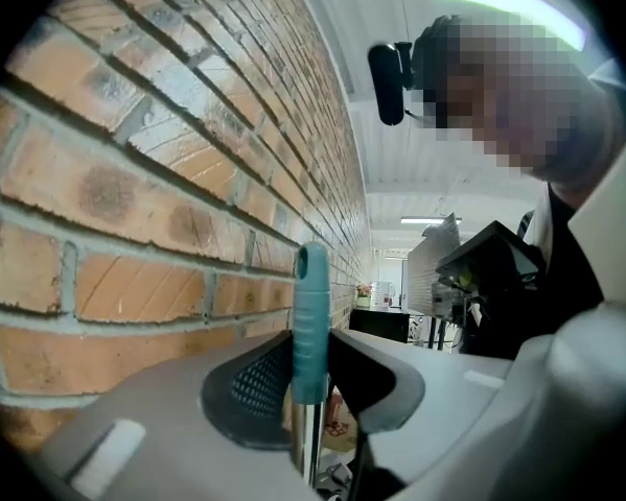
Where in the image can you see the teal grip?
[311, 310]

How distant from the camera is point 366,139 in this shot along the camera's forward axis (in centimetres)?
168.2

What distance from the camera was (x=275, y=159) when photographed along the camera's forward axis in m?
0.24

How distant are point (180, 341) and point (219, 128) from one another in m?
0.23

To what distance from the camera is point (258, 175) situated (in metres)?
0.20

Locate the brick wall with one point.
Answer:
(132, 185)

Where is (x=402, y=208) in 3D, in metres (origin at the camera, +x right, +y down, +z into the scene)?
(1.936, -0.914, 3.099)

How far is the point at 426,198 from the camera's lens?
2.58m

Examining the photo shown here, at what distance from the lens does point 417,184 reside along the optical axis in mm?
2276

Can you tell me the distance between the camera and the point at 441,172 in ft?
6.22

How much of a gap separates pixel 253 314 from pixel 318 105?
61.2 cm

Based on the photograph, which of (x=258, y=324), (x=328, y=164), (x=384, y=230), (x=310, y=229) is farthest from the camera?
(x=384, y=230)

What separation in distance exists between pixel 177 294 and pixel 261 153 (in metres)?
0.21

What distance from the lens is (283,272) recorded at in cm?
27.5

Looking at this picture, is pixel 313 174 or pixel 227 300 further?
pixel 313 174

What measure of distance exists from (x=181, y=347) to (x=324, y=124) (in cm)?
66.6

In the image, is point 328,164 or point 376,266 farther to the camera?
point 376,266

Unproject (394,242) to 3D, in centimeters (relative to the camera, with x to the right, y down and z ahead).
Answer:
(283.0, -27.7, 515.5)

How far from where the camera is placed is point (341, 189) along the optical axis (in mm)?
696
